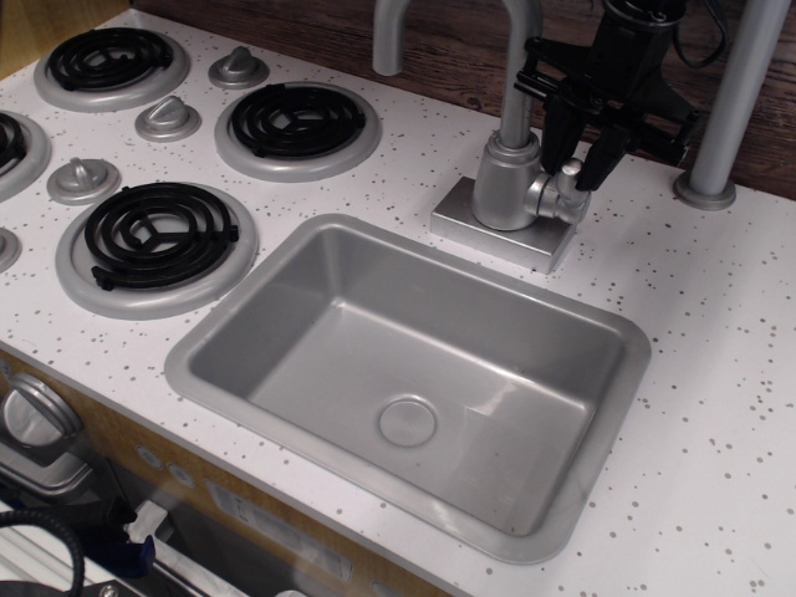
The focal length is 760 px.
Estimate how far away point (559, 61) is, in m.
0.401
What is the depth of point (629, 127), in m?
0.396
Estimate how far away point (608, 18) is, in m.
0.357
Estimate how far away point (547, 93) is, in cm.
42.0
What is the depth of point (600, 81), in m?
0.388
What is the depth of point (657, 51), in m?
0.381
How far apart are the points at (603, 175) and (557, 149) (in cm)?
3.0
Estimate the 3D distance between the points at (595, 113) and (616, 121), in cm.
1.3
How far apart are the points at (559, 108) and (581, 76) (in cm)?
2.2
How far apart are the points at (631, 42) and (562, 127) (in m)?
0.062
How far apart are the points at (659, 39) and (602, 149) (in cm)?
6.3
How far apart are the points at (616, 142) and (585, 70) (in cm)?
4.1
